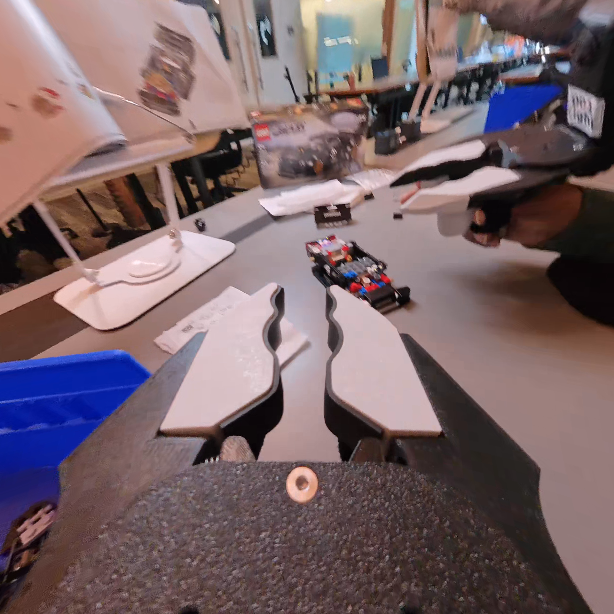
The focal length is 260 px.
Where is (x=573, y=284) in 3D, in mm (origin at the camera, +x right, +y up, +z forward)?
(284, 24, 275)

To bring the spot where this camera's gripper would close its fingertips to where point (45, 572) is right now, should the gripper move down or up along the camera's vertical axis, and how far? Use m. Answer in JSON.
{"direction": "down", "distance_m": 0.052}

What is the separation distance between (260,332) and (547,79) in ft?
3.56

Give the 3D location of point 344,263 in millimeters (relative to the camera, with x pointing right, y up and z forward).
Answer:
(50, 58, 346)

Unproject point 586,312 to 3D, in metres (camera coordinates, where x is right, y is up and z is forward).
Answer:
(0.279, -0.006, 0.257)

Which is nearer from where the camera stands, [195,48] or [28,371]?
[28,371]

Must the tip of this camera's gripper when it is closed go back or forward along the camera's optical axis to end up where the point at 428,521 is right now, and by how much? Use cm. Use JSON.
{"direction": "back", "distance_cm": 9.9}

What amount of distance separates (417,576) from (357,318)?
72 mm

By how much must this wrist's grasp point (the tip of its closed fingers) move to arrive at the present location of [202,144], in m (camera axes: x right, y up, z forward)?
(-0.143, 0.213, 0.210)

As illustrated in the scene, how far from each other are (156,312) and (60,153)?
0.17 metres

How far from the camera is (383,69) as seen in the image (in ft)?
12.80

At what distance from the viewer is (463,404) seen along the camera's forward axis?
69mm

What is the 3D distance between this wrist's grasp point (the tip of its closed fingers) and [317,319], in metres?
0.15

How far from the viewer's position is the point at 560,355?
229mm

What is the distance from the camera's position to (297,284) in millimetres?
342

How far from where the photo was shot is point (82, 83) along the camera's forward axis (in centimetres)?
22.8

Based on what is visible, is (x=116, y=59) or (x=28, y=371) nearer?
(x=28, y=371)

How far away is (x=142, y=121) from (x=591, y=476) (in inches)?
19.38

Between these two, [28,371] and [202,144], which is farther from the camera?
[202,144]

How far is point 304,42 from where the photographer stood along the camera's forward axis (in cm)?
496.2

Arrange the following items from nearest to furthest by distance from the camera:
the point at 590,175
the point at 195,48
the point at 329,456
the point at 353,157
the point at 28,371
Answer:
the point at 28,371
the point at 329,456
the point at 590,175
the point at 195,48
the point at 353,157

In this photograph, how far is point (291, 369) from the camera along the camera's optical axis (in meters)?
0.24

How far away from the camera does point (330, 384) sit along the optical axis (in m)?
0.07

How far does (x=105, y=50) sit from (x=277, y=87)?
240.05 inches

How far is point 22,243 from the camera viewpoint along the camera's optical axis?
5.771 ft

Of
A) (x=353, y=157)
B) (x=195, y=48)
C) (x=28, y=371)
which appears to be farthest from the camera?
(x=353, y=157)

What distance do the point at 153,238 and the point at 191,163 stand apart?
20.2 cm
